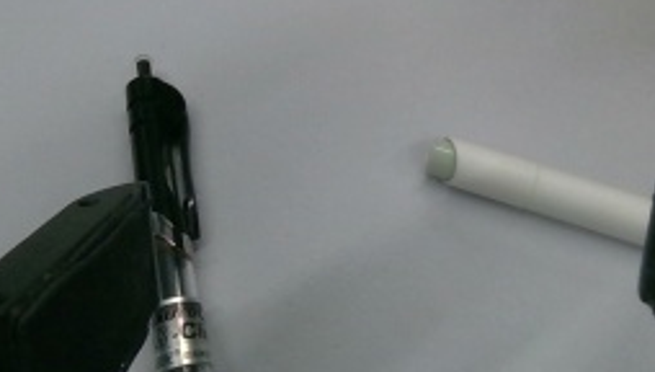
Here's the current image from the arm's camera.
[INFO] the spot at pixel (323,130) distance to camera: 16.5 cm
[INFO] depth at the spot at pixel (290,362): 13.3 cm
[INFO] distance from the spot at pixel (16,40) to the spot at pixel (153,24): 4.2 cm
[INFO] measured depth of the spot at pixel (153,24): 18.2 cm
[INFO] the spot at pixel (622,96) distance to camera: 17.4 cm
